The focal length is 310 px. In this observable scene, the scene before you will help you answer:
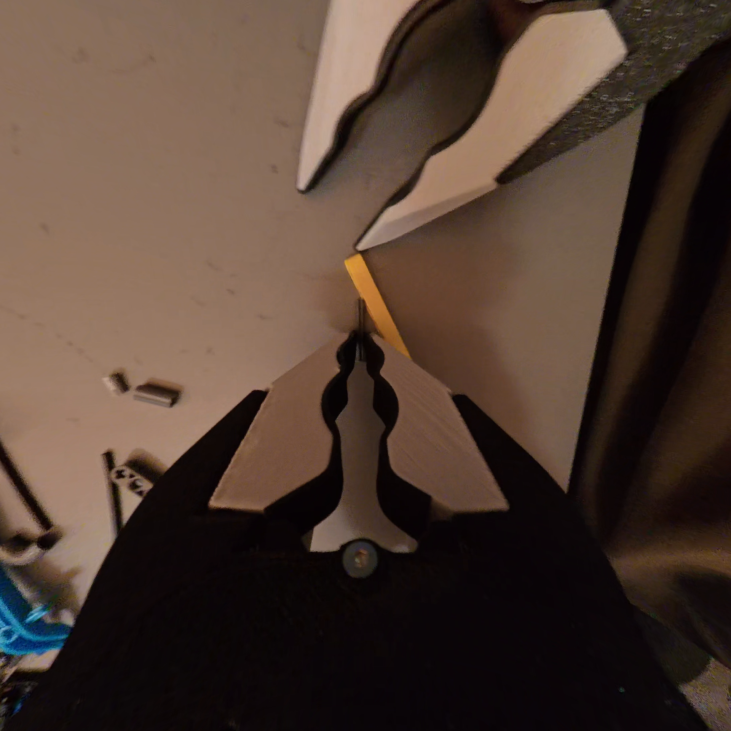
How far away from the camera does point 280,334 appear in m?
0.152

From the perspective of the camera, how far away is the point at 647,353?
16.0 centimetres

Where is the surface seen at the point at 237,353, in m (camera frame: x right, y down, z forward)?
(-0.062, -0.006, 0.149)

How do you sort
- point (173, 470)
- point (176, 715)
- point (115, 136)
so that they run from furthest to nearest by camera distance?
point (115, 136), point (173, 470), point (176, 715)

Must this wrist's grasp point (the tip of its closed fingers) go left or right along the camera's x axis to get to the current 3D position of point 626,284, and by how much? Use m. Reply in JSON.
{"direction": "right", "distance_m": 0.148}

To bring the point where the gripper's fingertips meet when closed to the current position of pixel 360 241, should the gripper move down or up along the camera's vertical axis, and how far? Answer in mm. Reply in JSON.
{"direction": "up", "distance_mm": 43}

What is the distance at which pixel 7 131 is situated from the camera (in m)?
0.127

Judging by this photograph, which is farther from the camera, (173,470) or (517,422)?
(517,422)

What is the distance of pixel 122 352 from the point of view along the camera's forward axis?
14.2 cm

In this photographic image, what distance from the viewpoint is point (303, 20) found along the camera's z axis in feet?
0.457

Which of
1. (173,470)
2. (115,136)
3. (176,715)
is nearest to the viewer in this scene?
(176,715)

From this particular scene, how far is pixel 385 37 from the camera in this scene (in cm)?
9.4

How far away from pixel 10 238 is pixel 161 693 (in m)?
0.183

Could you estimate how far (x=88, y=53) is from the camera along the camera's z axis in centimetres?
12.9

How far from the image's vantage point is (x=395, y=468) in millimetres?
72

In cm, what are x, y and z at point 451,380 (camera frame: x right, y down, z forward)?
(4.7, 0.8, 16.7)

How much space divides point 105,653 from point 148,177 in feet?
0.547

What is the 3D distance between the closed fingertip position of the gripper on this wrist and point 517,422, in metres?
0.101

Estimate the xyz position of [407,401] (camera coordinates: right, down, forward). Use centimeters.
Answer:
(1.3, 1.1, 9.3)

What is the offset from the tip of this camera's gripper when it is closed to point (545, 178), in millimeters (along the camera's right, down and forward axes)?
(95, -85, 10)

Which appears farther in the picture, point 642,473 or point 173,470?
point 642,473

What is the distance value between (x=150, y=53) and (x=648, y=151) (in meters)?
0.253

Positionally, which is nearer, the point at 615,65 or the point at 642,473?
the point at 615,65

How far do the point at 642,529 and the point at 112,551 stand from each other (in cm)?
20.5

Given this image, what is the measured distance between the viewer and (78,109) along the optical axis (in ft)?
0.428

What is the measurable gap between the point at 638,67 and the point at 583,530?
12.0 cm

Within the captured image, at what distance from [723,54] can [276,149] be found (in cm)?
22.8
